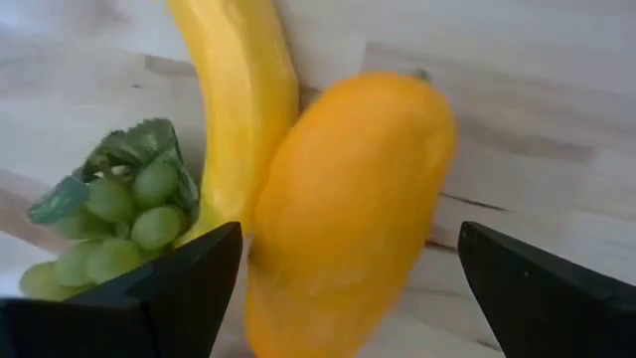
Input: If you number the objects in this photo along a horizontal line so that the banana at (238,109) gets a smaller number than the orange-yellow fruit at (347,199), do you start counting from the right or left?
Output: left
Input: To get the banana at (238,109) closer to the gripper, should someone slide it left or right in the camera image?
Output: right
